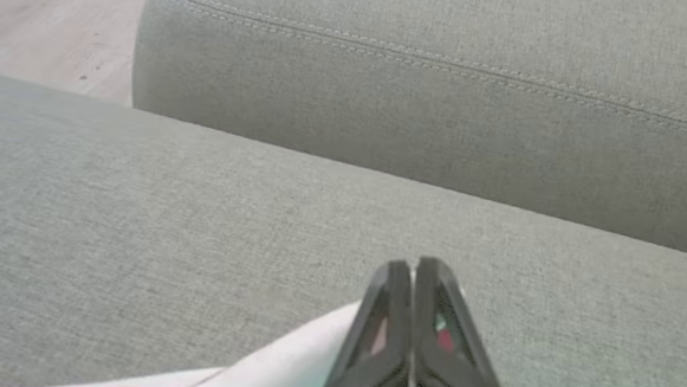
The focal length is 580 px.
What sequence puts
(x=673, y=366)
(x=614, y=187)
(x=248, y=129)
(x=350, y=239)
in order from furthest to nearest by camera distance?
(x=248, y=129), (x=614, y=187), (x=350, y=239), (x=673, y=366)

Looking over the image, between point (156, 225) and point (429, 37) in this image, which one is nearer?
point (156, 225)

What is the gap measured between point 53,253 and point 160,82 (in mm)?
292

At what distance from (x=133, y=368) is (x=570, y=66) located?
0.328m

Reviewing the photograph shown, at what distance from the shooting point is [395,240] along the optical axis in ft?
0.713

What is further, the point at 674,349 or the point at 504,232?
the point at 504,232

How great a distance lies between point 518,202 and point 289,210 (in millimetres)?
225

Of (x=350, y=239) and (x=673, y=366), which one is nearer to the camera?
(x=673, y=366)

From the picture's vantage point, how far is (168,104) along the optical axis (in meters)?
0.474

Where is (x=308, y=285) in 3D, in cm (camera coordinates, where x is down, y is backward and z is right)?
(3.1, -19.6, -1.2)

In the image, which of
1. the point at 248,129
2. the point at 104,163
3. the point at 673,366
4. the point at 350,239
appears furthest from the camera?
the point at 248,129

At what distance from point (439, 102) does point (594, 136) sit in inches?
4.18

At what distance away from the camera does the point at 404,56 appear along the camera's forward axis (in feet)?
1.323

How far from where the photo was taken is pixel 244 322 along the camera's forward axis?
183 mm

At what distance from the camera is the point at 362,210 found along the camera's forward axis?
0.234 m

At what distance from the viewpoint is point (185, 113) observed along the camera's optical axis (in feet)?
1.536

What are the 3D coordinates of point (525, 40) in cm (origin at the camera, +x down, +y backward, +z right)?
(-10.4, -39.3, 12.4)

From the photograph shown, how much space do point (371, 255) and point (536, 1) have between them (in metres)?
0.288

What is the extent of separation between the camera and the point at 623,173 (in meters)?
0.376

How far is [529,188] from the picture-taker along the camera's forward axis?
39.8cm

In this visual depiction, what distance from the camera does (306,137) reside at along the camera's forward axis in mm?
438

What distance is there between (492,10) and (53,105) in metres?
0.283

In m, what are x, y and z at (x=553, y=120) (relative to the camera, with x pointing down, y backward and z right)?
(-0.049, -0.381, 0.140)
